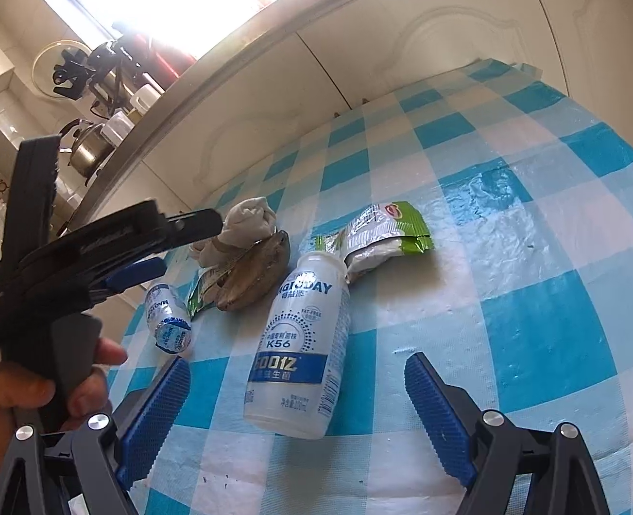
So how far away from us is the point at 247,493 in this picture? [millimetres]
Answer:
118 millimetres or so.
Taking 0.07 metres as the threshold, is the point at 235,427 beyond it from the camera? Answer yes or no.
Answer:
yes
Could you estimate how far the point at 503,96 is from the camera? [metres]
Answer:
It's about 0.239 metres away.
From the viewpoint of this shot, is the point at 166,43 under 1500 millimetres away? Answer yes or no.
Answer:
yes
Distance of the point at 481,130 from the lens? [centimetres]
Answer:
Approximately 22.1 centimetres.
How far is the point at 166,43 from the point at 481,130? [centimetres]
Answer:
It comes to 89.4 centimetres.
